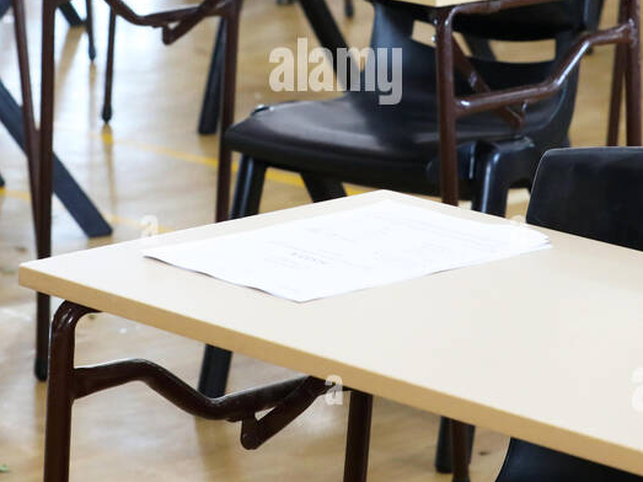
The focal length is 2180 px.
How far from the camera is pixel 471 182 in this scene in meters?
3.62

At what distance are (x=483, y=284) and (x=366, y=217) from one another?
0.85 feet

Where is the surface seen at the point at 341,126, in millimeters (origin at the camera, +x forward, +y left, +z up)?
(3799, -34, 200)

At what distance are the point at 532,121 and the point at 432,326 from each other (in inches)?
69.0

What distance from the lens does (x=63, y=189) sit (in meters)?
4.70

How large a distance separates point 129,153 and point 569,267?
316 cm

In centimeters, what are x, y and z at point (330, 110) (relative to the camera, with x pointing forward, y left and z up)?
(391, -2, 23)

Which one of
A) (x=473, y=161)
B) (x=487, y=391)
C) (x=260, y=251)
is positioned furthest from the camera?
(x=473, y=161)

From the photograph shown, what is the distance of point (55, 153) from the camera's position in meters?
5.16

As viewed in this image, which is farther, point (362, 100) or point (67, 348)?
point (362, 100)

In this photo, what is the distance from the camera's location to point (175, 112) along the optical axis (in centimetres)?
565

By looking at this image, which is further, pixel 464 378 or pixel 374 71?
pixel 374 71

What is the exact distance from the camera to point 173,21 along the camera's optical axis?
392 cm

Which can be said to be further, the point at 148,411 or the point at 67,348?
the point at 148,411

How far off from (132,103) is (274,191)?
819 mm

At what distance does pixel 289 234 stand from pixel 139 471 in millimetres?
1335

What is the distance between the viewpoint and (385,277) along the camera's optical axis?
7.10 ft

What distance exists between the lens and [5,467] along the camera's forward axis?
3.57 meters

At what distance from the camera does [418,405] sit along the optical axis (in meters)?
1.91

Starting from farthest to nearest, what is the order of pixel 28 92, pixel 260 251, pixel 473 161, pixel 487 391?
pixel 28 92 > pixel 473 161 > pixel 260 251 > pixel 487 391

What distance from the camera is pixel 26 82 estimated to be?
4310 millimetres

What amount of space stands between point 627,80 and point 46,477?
1766 millimetres

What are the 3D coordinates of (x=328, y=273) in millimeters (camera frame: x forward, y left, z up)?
(2169, -7, -32)
